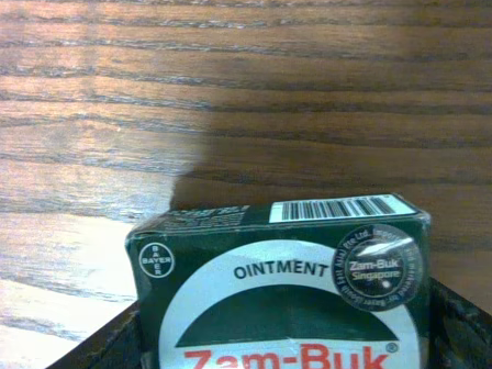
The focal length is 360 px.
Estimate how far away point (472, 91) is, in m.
0.086
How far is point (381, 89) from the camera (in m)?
0.088
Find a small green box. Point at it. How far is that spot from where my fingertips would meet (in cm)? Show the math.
Where the fingertips would meet: at (277, 317), depth ≈ 9.5 cm
Small green box: at (282, 284), depth ≈ 7.1 cm
Forward = object depth − fingertip depth = 7.1 − 9.5 = -2.4 cm
Right of the fingertips ≈ 0.1 cm
Down from the fingertips ≈ -1.5 cm
Straight-line distance = √(forward² + right² + down²) = √((-2.4)² + 0.1² + (-1.5)²) = 2.8 cm
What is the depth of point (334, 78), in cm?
8.8
